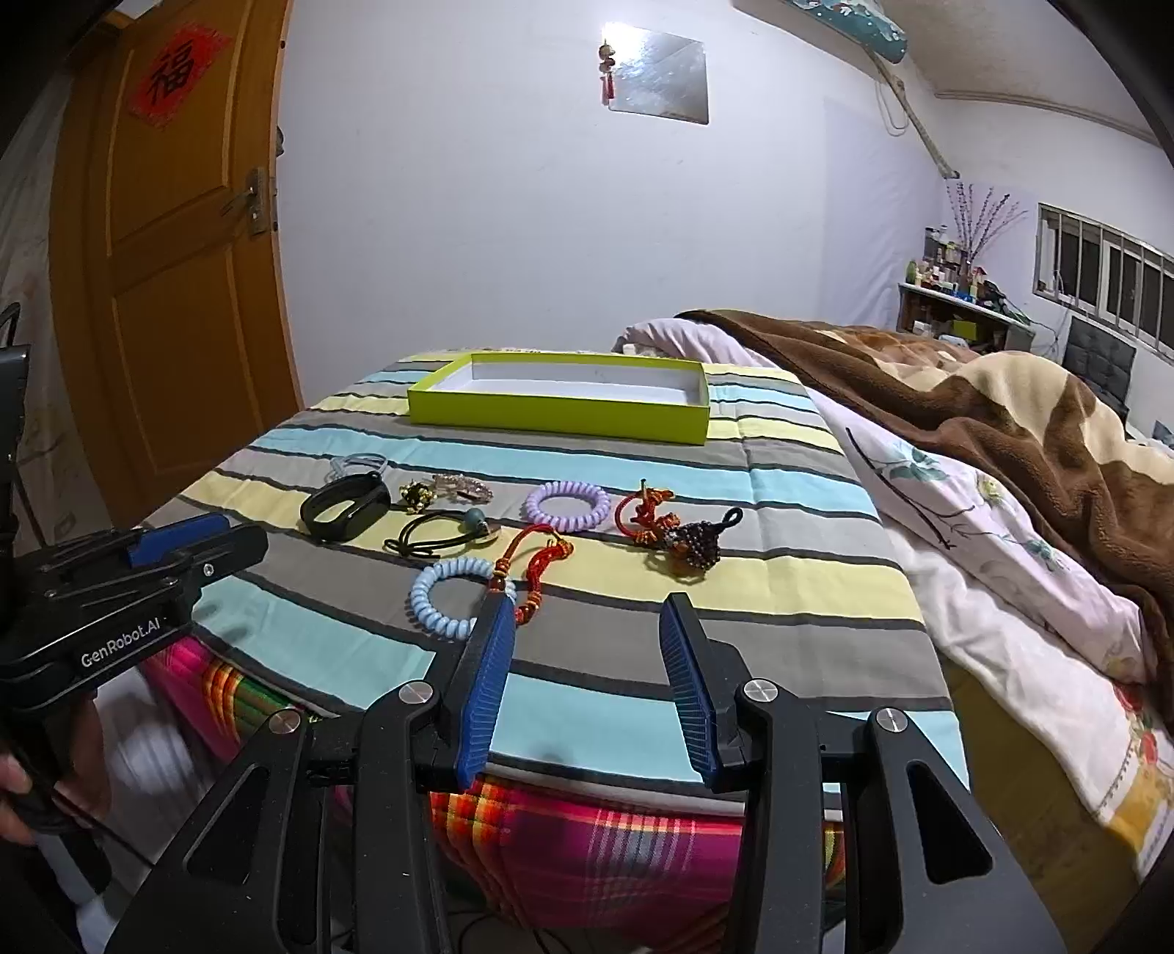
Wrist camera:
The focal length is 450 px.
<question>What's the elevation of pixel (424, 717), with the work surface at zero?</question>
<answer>87 mm</answer>
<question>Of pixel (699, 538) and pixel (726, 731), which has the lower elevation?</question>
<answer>pixel (699, 538)</answer>
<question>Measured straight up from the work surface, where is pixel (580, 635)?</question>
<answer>0 mm</answer>
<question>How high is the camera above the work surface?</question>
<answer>159 mm</answer>
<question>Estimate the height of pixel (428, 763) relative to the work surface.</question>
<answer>87 mm</answer>
